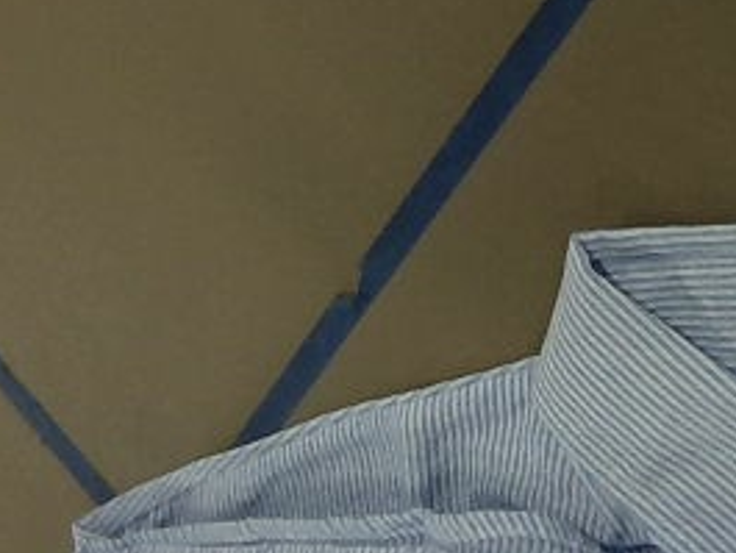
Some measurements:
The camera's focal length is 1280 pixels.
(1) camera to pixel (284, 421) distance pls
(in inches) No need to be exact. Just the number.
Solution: 15
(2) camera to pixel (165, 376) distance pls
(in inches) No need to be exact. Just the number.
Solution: 16
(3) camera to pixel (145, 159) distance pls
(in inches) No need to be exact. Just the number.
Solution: 16
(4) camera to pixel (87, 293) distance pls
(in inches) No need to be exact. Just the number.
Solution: 17
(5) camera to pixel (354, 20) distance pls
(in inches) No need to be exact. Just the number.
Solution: 13
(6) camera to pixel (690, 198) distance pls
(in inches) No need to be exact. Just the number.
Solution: 12
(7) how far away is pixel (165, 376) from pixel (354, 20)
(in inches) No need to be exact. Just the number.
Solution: 5
